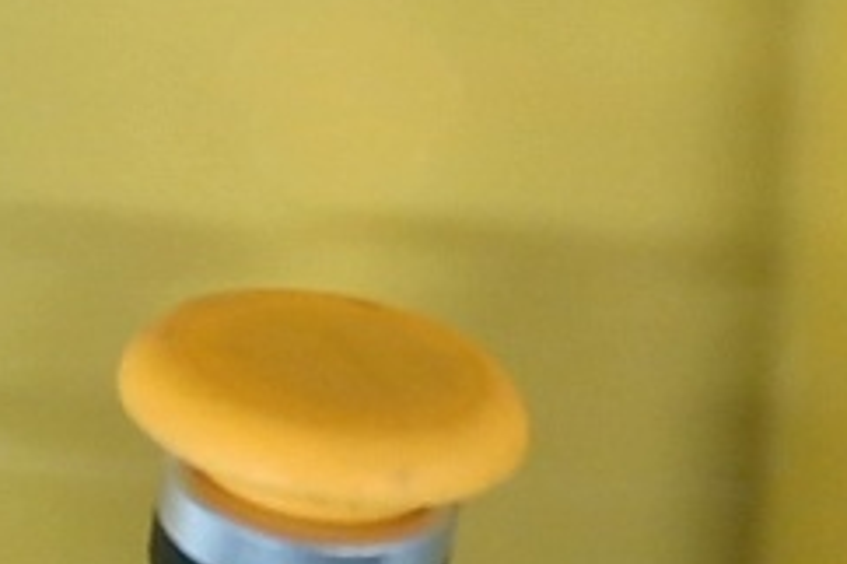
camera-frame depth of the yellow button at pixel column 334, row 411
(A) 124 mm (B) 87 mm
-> (A)
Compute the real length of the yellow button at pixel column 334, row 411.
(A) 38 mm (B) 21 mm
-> (A)
